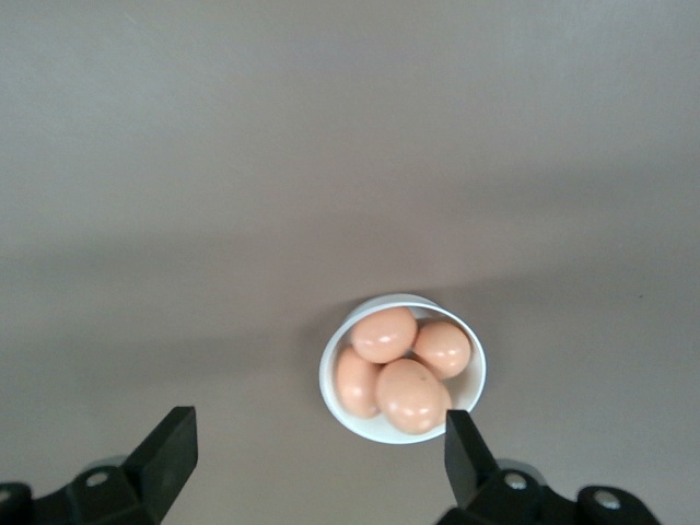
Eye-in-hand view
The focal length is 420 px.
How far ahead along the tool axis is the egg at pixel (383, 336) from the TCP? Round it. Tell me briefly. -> 14 cm.
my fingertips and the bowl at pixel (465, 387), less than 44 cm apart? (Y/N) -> Y.
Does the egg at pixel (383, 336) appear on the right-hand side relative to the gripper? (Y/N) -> Y.
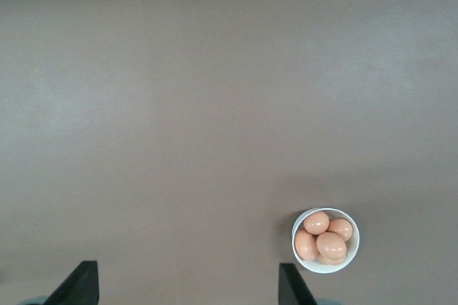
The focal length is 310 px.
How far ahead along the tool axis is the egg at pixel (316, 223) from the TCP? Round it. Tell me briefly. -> 36 cm.
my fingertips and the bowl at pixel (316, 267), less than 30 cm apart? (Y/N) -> N.
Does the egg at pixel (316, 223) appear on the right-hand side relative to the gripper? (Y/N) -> Y.
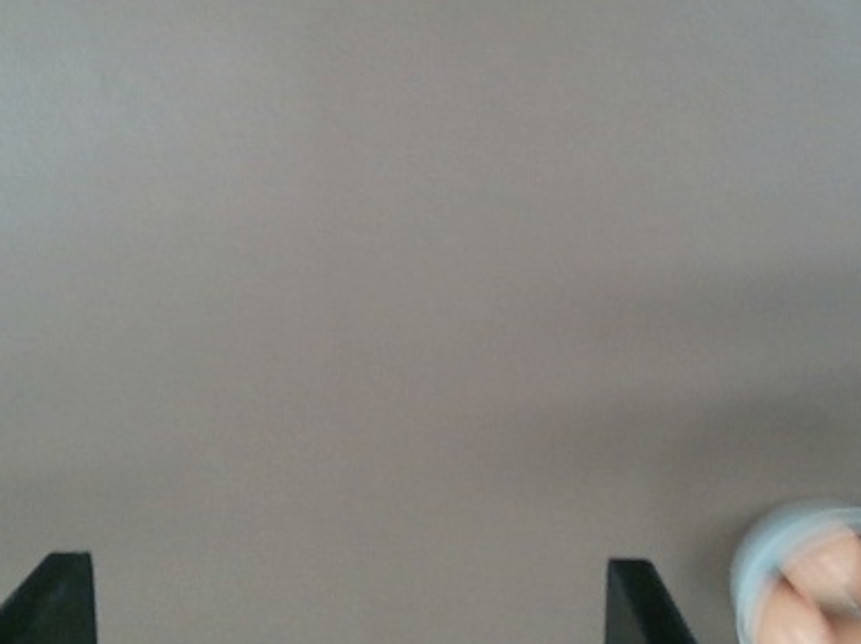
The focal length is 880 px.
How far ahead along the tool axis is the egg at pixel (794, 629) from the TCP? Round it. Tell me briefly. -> 28 cm.
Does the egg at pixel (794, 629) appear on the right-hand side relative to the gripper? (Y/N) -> Y.
